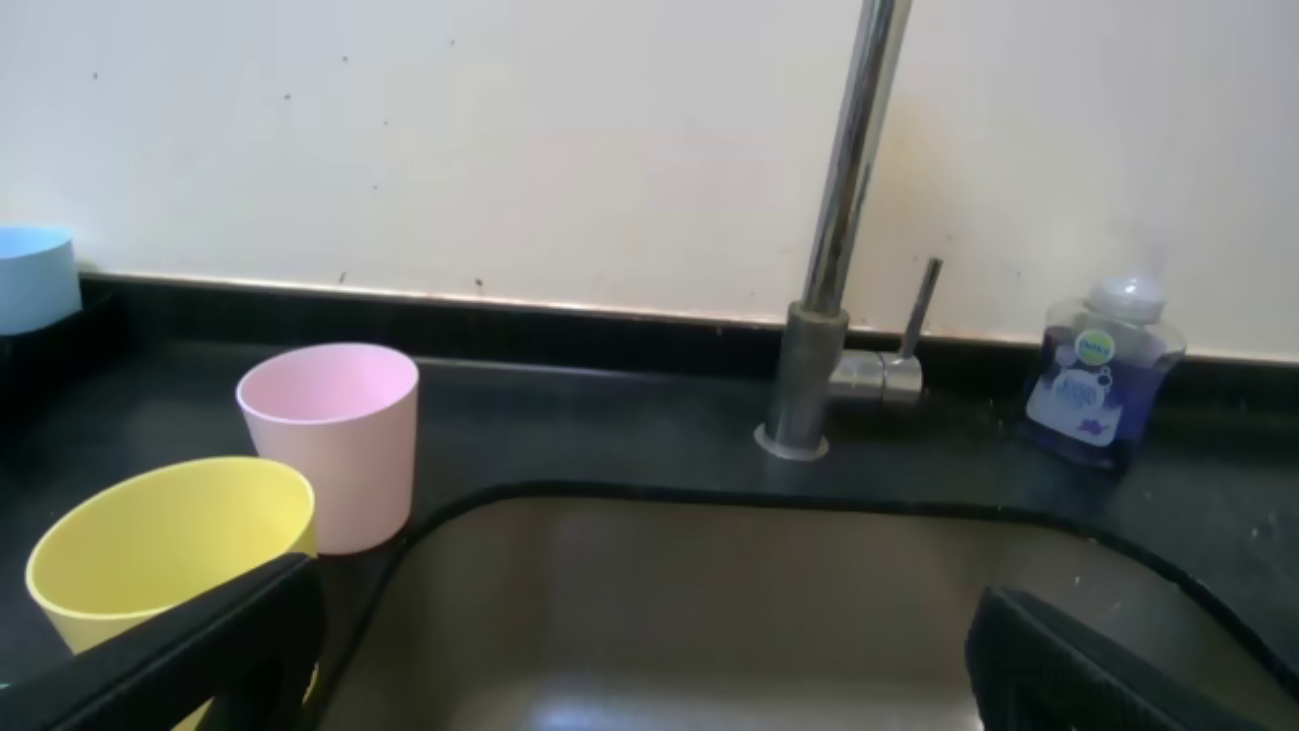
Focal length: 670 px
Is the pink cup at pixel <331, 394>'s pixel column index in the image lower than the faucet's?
yes
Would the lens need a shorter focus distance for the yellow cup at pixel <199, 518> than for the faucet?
yes
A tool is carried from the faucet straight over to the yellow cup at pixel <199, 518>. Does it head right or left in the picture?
left
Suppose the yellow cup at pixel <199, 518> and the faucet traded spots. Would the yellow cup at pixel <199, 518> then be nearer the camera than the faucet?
no
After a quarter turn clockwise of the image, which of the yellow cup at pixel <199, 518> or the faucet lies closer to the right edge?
the faucet
